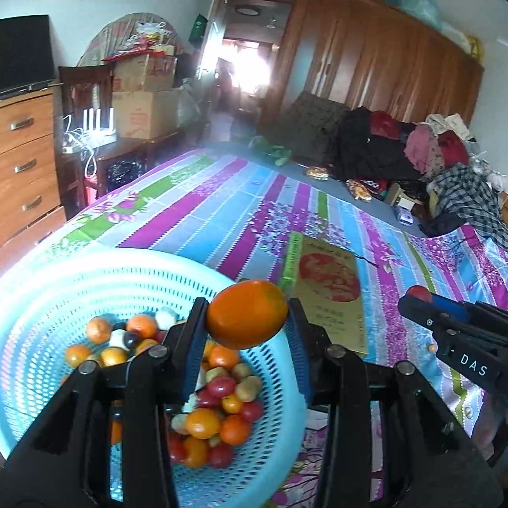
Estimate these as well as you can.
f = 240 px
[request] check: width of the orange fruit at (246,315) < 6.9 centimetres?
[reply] yep
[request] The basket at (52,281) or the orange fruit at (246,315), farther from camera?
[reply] the basket
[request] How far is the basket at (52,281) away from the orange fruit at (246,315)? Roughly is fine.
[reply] about 27 centimetres
